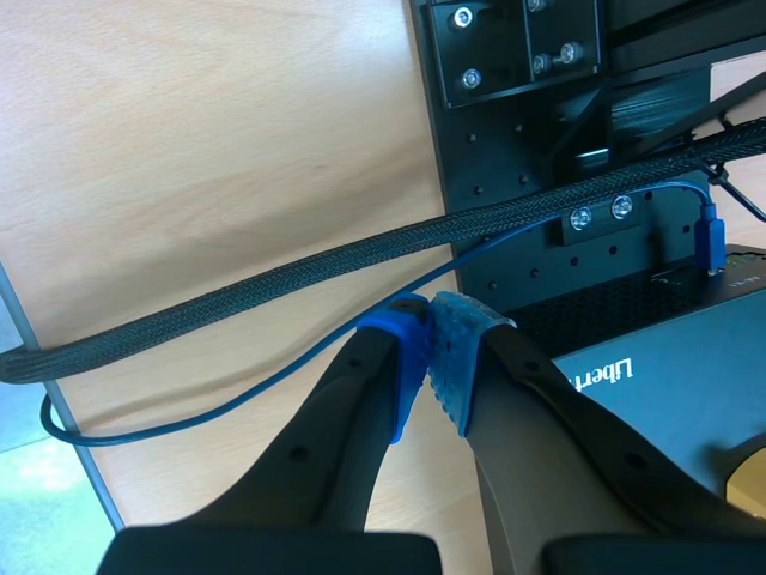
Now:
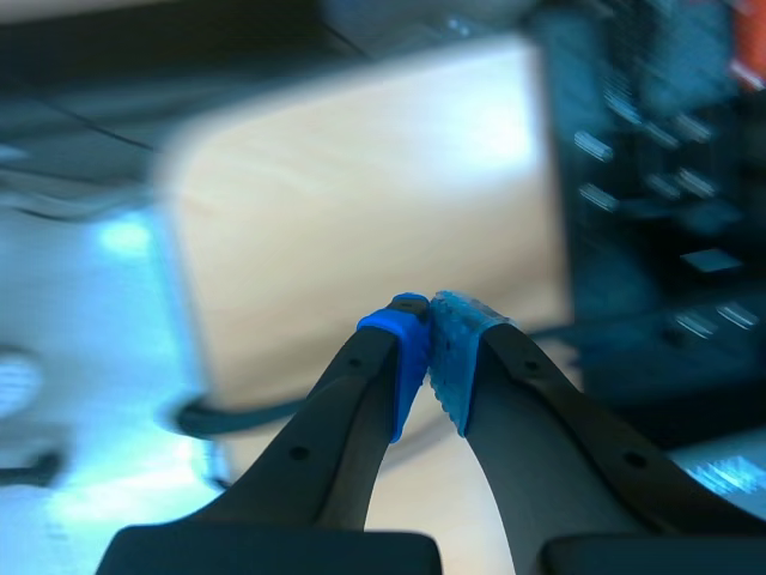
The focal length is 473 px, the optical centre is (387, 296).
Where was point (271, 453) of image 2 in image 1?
on the gripper
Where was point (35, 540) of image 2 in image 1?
out of view
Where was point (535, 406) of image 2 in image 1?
on the gripper
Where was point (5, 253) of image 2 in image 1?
out of view
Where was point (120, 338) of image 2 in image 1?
out of view
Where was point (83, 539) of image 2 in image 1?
out of view
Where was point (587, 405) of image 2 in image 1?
on the gripper
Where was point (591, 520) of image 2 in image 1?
on the gripper
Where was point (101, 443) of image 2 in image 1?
out of view
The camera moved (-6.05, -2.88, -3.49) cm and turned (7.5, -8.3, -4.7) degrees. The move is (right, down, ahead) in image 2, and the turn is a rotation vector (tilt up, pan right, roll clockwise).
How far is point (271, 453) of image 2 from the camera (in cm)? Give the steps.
Match in image 1: it moves with the camera, so can't triangulate
Depth by eye ≈ 7.0 cm
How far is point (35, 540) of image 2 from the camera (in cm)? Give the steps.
Match in image 1: out of view, so can't triangulate
Depth by eye ≈ 99.4 cm
